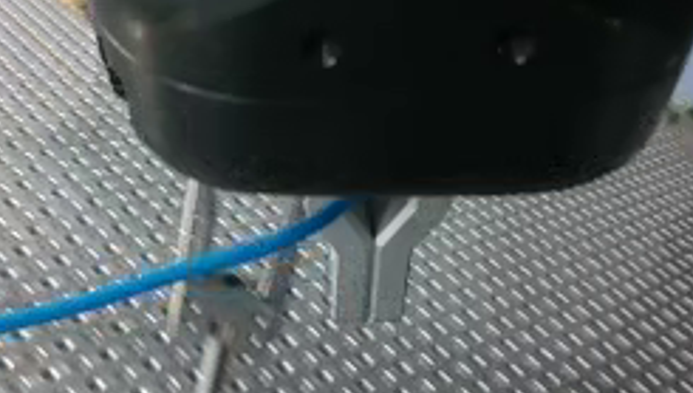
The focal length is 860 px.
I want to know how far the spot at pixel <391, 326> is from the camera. 458mm.
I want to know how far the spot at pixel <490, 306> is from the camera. 500mm.
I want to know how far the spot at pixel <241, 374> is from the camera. 394mm.
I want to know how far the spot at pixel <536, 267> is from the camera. 554mm.
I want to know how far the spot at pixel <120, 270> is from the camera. 437mm.
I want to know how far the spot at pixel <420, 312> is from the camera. 479mm.
